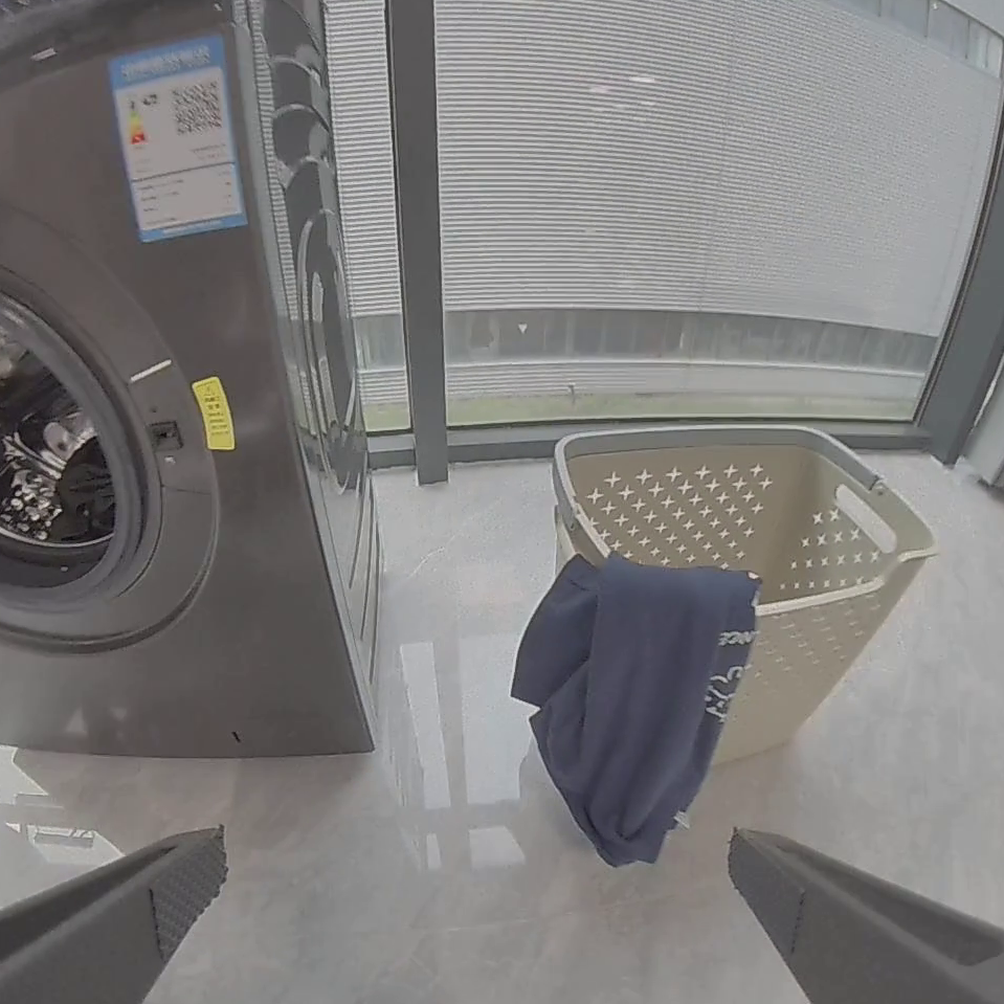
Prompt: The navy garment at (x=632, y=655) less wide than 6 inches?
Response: No.

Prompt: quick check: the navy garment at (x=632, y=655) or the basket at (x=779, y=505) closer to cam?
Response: The navy garment.

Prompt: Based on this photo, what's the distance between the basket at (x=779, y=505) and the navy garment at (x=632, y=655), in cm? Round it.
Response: Approximately 41 centimeters.

